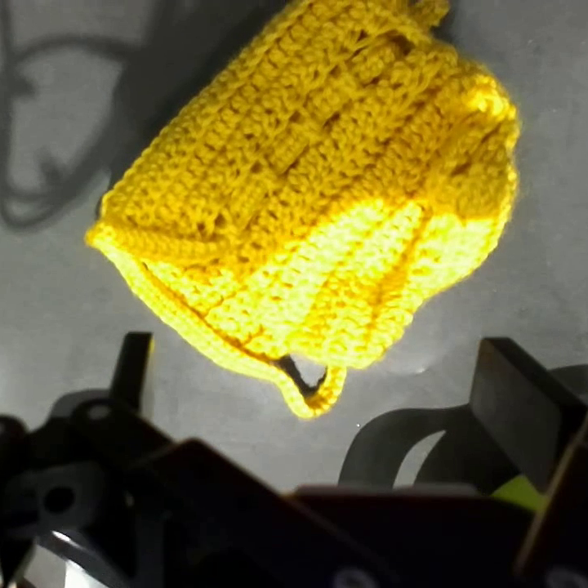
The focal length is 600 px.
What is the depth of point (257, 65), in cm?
25.6
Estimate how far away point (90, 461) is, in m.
0.11
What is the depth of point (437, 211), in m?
0.25
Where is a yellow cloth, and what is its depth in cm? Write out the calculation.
Location: (309, 202)
Opposite edges: (181, 334), (461, 59)
Size in the image = sqrt((461 - 181)**2 + (334 - 59)**2) = 392 px
Physical size ~ 16.7 cm
Distance = focal length * physical size / size in the image = 600 * 16.7 / 392 = 25.6 cm
